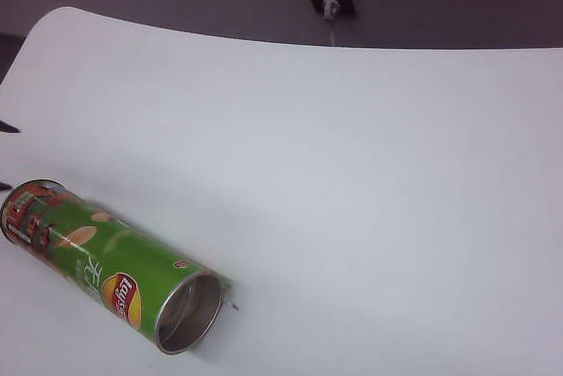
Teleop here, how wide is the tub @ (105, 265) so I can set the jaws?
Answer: About 0.062 meters
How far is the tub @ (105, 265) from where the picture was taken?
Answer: About 0.332 meters
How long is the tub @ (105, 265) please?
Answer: About 0.215 meters
